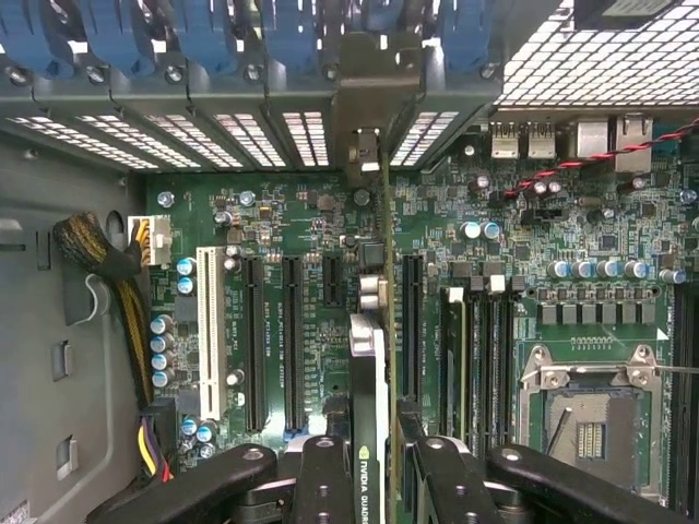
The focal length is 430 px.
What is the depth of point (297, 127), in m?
0.14
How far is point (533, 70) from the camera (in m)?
0.14
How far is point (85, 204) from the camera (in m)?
0.18
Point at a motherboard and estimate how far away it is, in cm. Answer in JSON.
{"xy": [532, 294], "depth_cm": 22.3}
